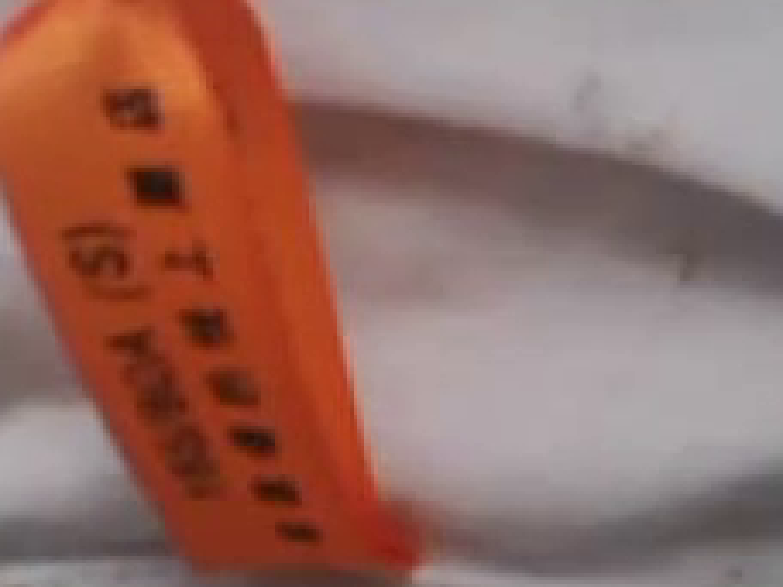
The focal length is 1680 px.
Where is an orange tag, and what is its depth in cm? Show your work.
Location: (152, 183)
Edge pixels: (57, 326), (320, 249)
Span in pixels = √((320 − 57)² + (326 − 249)²) = 274 px
Actual span ≈ 1.7 cm
Depth = focal length × actual span / span in pixels = 1680 × 1.7 / 274 = 10.4 cm
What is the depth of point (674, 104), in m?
0.111
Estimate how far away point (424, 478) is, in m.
0.118
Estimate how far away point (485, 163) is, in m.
0.114
